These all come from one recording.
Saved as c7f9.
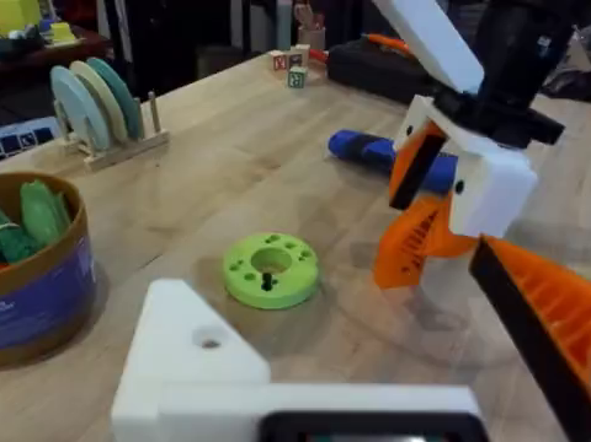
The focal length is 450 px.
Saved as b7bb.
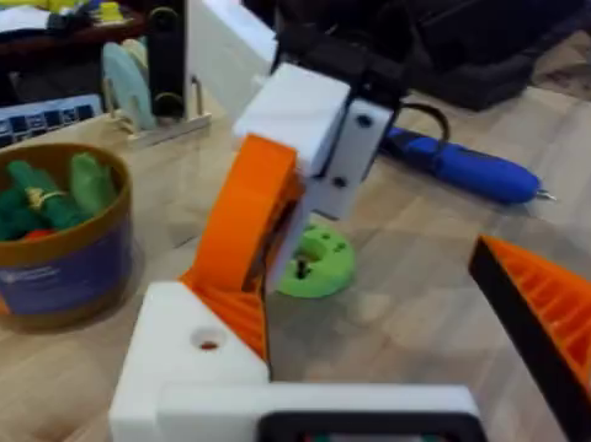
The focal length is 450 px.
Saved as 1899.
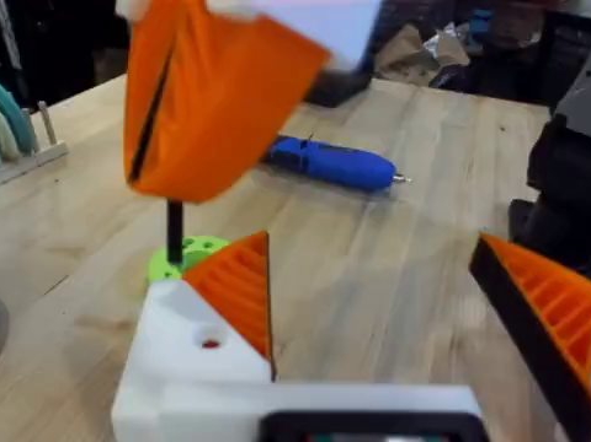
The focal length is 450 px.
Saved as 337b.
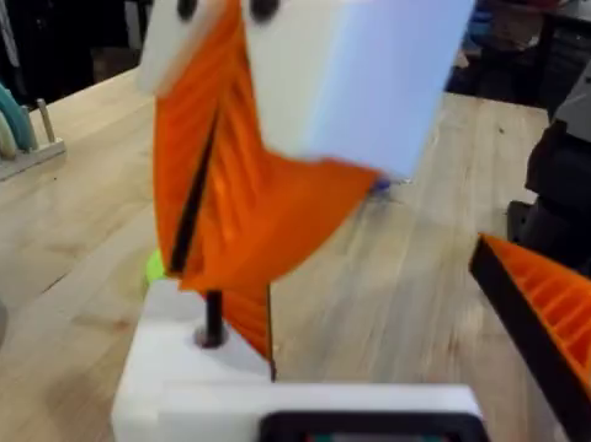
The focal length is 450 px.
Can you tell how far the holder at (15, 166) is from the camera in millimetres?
527 millimetres.
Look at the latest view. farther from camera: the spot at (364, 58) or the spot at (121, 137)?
The spot at (121, 137).
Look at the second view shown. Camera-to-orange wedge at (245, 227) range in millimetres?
128 millimetres.
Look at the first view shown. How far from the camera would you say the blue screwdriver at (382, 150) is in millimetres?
569 millimetres.
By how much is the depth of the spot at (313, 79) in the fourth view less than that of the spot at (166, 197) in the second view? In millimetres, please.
406 millimetres.
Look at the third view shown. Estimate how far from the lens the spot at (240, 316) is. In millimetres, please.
124 millimetres.
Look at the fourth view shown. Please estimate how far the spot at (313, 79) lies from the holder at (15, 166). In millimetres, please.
557 millimetres.
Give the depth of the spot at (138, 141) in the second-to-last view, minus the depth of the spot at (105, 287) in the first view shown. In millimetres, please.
-281 millimetres.
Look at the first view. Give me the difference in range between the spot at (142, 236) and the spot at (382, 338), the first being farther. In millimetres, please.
91 millimetres.
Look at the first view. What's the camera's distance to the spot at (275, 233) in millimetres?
476 millimetres.
